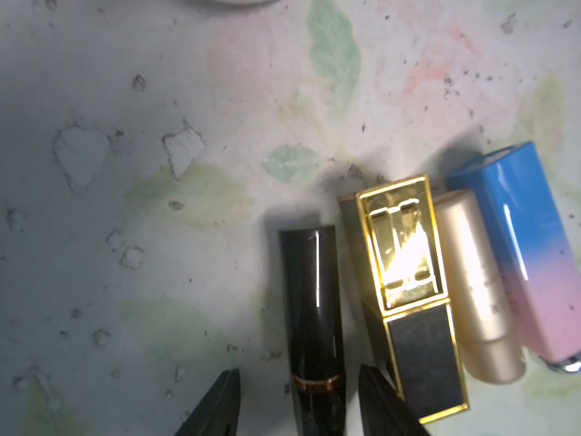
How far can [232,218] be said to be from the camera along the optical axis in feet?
0.296

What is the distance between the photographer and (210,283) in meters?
0.091

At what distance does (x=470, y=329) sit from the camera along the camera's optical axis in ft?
0.257

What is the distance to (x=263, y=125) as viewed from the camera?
0.293ft

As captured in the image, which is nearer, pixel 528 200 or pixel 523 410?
pixel 528 200

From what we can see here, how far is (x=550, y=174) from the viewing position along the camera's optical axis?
0.306 feet

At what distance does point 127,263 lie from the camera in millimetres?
90

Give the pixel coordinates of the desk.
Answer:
(110, 226)

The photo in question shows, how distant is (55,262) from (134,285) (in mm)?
28

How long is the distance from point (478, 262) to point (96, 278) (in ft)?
0.433

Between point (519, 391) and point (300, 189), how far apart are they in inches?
4.87

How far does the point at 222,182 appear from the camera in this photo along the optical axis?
90 mm

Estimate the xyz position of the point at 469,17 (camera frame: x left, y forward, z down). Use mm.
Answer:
(-64, 89, -66)

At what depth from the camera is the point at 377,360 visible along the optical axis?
0.291 feet

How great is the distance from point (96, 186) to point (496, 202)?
13.3 centimetres

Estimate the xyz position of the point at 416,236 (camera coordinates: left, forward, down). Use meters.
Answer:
(-0.038, 0.072, 0.006)

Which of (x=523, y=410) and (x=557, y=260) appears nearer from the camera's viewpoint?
(x=557, y=260)
